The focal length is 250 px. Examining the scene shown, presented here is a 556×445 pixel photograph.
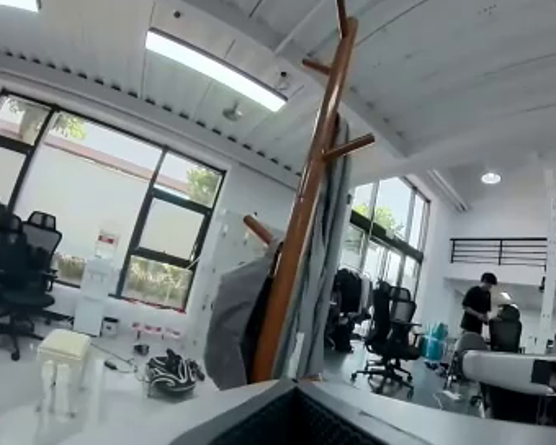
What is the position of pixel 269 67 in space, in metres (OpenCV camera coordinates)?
(-0.092, -1.431, 2.136)

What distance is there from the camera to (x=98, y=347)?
2013 mm

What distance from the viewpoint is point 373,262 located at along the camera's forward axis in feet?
16.894

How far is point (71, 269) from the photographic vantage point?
2.622 meters

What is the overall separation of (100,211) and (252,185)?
85.65 inches

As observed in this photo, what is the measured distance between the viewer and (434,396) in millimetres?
2140

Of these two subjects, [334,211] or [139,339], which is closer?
[334,211]

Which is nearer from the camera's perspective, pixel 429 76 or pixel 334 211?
pixel 334 211

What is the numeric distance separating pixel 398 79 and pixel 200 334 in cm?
332.8

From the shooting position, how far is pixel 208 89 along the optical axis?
8.513 ft

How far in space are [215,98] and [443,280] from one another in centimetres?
613.4

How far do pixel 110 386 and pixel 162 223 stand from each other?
226.3 centimetres

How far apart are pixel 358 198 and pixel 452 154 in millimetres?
3040

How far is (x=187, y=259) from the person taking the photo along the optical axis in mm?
3432

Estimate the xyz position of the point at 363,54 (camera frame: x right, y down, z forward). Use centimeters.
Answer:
(65.0, -133.7, 172.5)

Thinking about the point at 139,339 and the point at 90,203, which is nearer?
the point at 139,339

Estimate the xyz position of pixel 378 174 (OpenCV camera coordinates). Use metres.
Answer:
(1.168, -0.586, 2.766)

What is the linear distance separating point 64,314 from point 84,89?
110.07 inches

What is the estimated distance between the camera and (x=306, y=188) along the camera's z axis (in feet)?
1.286

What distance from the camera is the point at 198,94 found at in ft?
8.862

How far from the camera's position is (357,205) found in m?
5.053

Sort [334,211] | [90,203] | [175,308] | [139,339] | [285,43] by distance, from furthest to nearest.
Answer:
[175,308]
[90,203]
[139,339]
[285,43]
[334,211]

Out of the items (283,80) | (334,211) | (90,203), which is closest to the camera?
(334,211)
